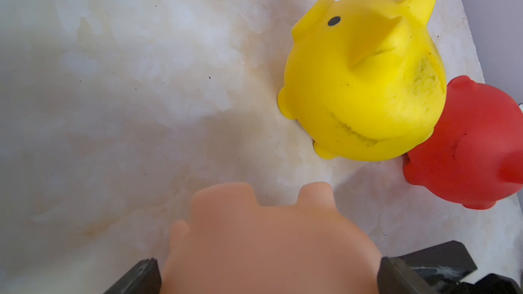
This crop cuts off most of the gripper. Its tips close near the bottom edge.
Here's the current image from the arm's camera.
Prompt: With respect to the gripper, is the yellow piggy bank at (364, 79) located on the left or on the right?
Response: right

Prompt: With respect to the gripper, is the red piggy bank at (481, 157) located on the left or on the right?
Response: right

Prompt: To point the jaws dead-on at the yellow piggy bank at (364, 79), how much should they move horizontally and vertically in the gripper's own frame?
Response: right 5.5 centimetres; up 5.0 centimetres

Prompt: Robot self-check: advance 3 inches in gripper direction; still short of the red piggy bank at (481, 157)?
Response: yes

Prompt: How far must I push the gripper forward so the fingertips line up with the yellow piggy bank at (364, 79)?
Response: 7.4 centimetres

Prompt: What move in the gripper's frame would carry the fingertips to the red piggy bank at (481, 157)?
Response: right 18.8 centimetres; down 2.8 centimetres; forward 12.4 centimetres

